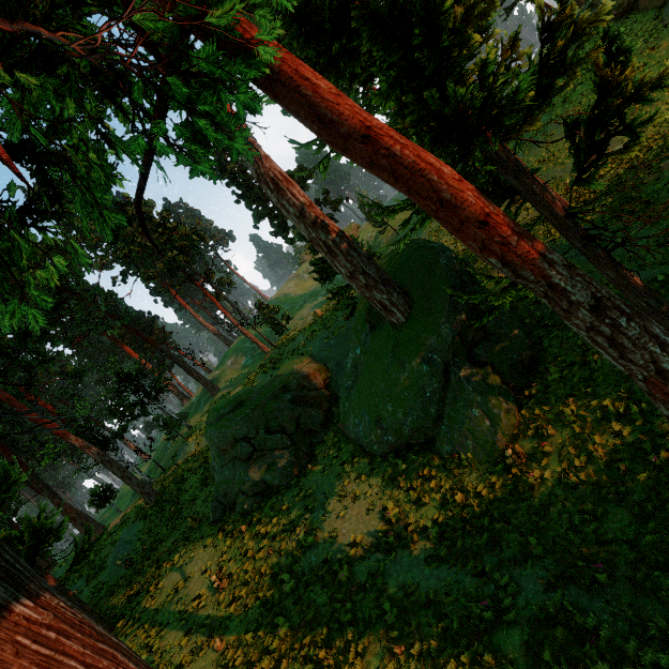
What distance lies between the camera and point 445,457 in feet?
41.0

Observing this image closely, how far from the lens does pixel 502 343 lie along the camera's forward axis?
13319 millimetres

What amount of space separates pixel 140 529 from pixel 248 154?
88.4 feet

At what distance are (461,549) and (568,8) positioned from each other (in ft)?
46.2

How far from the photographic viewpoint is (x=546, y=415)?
1123 cm

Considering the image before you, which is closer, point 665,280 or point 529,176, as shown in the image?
point 529,176

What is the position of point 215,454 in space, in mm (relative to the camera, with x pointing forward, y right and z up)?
(18214, -6305, -6354)

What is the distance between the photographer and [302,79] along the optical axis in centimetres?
406

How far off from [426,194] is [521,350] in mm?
10882

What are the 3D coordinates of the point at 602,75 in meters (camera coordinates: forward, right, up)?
(8.11, 6.37, 6.16)

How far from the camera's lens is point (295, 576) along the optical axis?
39.2ft

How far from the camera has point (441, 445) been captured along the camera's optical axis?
42.5ft

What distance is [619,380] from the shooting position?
35.0 feet

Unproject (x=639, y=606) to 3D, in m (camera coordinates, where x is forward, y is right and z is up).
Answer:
(6.56, 5.79, -5.16)

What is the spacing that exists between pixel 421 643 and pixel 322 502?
6.60m

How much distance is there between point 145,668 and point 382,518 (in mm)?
8634

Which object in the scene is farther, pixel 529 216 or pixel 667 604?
pixel 529 216

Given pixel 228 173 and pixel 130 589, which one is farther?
pixel 228 173

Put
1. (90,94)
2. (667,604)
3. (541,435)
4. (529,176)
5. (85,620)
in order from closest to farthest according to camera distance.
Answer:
(90,94)
(85,620)
(667,604)
(529,176)
(541,435)

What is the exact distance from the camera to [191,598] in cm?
1388

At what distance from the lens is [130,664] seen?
5.02 meters

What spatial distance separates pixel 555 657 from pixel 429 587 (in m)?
3.25

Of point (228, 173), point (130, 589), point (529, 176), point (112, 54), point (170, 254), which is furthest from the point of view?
point (228, 173)
